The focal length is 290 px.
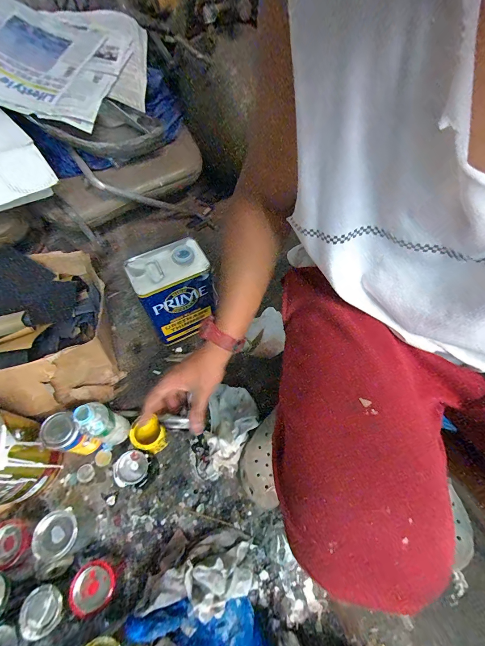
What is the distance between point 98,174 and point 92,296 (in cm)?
33.9

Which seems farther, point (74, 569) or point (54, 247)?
point (54, 247)

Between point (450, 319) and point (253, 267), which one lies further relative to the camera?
point (253, 267)

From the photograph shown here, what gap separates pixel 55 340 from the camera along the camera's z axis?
0.70 meters

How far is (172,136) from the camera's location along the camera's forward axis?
33.43 inches

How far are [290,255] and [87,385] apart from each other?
0.55 meters

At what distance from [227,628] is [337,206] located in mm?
689

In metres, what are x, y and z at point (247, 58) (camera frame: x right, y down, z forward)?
(0.011, -0.605, 0.672)

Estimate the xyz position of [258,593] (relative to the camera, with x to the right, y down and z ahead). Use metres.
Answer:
(0.031, 0.513, 0.558)

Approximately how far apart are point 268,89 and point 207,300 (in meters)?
0.55

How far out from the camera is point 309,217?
27.9 cm

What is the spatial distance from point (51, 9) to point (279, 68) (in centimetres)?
57.7

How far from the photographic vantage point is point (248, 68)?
0.69 meters

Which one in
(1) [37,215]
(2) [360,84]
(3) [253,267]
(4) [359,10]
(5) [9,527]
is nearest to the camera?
(4) [359,10]

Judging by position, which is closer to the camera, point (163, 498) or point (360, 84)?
point (360, 84)

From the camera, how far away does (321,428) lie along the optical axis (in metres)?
0.35

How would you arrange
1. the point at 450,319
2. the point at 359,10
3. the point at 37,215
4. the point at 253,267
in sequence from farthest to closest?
1. the point at 37,215
2. the point at 253,267
3. the point at 450,319
4. the point at 359,10

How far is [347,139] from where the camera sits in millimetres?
208

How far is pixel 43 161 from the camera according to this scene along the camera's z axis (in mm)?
664

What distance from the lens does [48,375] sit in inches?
24.10

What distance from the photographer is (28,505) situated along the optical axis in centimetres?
61.9

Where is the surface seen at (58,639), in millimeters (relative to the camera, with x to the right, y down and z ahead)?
(-322, 553, 515)

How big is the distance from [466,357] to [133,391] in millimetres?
689
